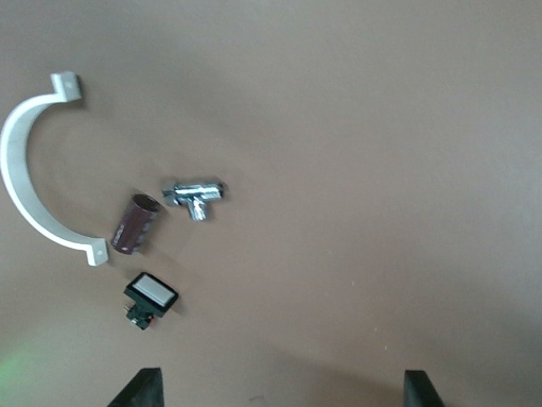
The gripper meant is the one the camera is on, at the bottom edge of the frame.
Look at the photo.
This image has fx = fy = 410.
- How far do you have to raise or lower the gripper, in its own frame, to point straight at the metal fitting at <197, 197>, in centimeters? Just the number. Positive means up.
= 8.0
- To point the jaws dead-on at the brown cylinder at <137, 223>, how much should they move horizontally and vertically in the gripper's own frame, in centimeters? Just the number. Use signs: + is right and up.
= -16.8, 5.3
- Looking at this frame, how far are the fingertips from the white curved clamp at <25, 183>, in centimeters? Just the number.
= 43.1
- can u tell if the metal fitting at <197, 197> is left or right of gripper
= left
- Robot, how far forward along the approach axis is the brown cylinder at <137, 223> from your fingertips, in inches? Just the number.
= 10.4
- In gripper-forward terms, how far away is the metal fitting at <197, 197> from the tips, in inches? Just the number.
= 10.0
